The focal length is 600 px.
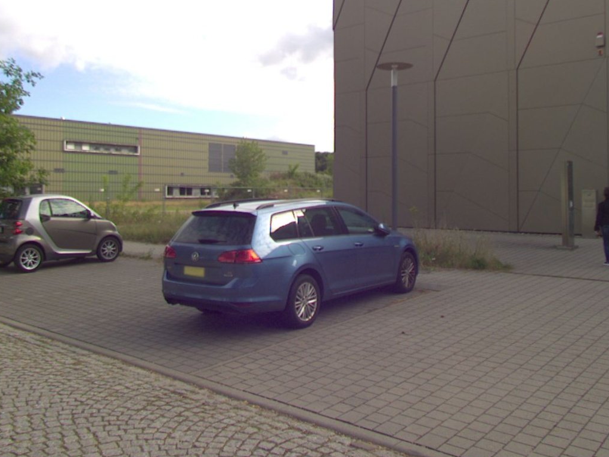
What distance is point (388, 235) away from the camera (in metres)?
8.67

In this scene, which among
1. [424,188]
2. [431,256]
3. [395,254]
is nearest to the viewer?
[395,254]

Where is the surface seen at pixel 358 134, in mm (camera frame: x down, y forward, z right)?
(-3369, 21846, 1984)

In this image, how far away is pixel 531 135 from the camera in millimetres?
17992

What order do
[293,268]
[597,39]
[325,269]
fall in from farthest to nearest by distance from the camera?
[597,39], [325,269], [293,268]

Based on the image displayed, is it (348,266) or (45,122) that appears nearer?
(348,266)

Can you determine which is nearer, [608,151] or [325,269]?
[325,269]

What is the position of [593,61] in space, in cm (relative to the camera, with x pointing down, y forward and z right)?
(-459, 1681, 814)

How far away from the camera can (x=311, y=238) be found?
728 centimetres

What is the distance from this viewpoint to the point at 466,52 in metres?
19.2

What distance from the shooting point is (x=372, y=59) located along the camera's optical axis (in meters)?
21.3

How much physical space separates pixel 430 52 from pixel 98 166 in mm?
62076

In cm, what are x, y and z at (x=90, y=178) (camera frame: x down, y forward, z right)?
(-612, 7322, -2673)

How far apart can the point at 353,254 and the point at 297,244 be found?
1.19 m

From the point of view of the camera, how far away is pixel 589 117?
16.9 metres

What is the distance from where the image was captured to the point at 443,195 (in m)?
19.8

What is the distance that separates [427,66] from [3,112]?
13.3m

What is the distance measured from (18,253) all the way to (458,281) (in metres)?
8.52

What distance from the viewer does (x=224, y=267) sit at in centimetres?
646

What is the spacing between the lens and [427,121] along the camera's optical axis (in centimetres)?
2012

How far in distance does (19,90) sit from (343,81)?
11714mm

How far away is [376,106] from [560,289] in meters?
13.2

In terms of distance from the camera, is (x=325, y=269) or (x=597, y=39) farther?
(x=597, y=39)
